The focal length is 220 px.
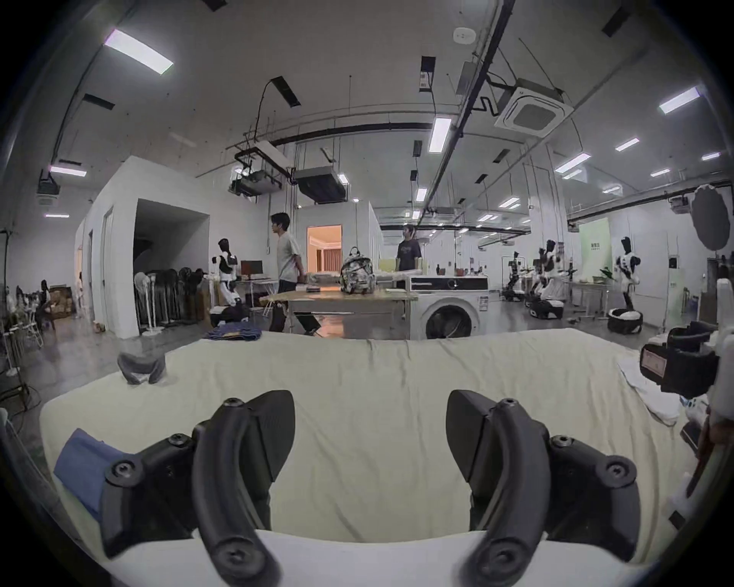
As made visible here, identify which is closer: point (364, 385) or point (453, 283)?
point (364, 385)

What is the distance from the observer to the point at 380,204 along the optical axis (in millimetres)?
8363

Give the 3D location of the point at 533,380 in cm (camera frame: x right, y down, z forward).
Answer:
(48.3, 25.2, 47.9)

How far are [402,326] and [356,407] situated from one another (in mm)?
1118

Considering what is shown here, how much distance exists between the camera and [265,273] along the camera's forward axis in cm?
596.5

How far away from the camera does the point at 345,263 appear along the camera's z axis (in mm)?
1601

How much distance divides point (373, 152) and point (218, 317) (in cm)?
696.7

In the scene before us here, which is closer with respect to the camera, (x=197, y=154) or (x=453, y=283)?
(x=453, y=283)

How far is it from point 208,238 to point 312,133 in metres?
3.228

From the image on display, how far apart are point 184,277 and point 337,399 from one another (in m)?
4.983

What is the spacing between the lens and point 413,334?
5.025ft

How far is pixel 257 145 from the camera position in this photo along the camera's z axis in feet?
10.489

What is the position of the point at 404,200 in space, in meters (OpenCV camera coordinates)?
(1.494, -3.755, 8.138)

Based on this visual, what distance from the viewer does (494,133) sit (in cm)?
466.9

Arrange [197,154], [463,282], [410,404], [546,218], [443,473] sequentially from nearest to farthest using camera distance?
[443,473] → [410,404] → [463,282] → [197,154] → [546,218]

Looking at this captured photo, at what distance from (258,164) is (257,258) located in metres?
2.710

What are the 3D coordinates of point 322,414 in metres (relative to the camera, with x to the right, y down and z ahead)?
(-0.101, 0.267, 0.432)

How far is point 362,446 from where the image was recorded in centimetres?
33.6

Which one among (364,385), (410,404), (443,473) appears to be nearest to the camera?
(443,473)

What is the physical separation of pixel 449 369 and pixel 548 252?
446.3 centimetres

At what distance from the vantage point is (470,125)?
177.50 inches

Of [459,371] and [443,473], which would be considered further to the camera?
[459,371]

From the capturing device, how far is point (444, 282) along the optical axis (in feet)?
4.791
